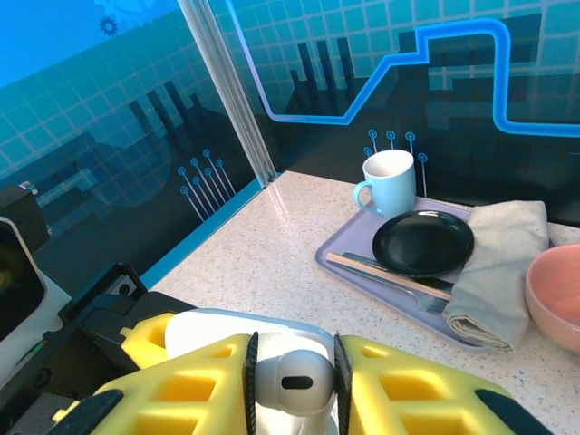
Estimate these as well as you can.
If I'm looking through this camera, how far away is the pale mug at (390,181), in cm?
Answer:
57.0
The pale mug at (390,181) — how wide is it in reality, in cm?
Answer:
9.5
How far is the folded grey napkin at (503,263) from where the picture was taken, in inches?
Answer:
18.2
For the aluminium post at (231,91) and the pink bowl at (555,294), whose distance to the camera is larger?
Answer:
aluminium post
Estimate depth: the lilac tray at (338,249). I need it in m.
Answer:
0.619
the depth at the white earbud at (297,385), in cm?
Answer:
8.3
